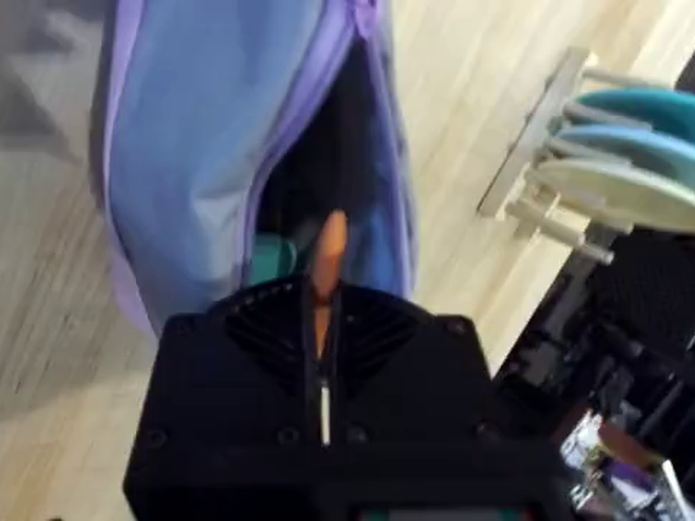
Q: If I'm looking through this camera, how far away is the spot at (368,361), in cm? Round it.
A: 14 centimeters
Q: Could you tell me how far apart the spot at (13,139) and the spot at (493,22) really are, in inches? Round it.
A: 10 inches
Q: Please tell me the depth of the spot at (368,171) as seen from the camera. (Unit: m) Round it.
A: 0.18 meters
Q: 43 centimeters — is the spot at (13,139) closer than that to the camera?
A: yes
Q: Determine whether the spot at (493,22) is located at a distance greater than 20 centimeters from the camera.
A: yes
